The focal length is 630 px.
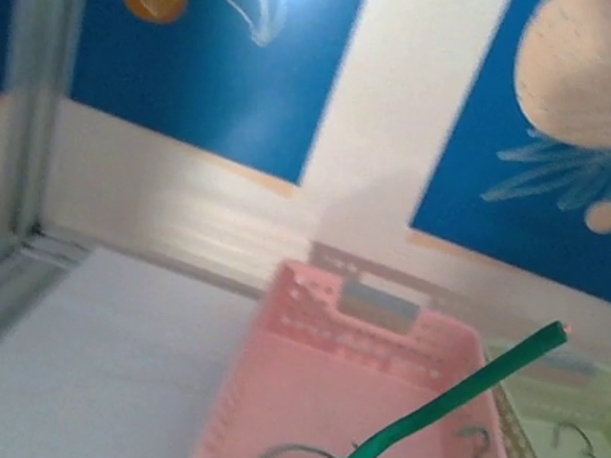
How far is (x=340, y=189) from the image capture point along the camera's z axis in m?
0.665

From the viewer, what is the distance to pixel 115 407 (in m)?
0.486

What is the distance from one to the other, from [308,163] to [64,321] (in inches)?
10.88

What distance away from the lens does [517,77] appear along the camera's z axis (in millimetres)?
597

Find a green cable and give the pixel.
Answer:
(442,398)

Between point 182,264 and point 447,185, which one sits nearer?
point 447,185

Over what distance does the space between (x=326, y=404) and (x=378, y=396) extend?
63mm

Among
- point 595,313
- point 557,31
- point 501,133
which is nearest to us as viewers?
point 557,31

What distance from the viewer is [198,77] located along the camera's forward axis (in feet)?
2.105

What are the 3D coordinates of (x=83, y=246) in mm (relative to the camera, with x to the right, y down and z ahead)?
(-238, 20, 707)

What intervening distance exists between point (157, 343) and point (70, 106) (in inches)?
10.58

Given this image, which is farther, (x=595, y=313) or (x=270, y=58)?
(x=595, y=313)

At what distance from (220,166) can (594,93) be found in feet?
1.251

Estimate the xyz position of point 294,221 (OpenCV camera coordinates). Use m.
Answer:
(-0.011, -0.008, 0.685)

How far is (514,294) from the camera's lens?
26.89 inches

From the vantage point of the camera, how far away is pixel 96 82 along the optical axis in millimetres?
658

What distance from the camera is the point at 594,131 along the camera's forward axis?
60.5 cm

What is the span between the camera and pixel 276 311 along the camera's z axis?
0.622 m
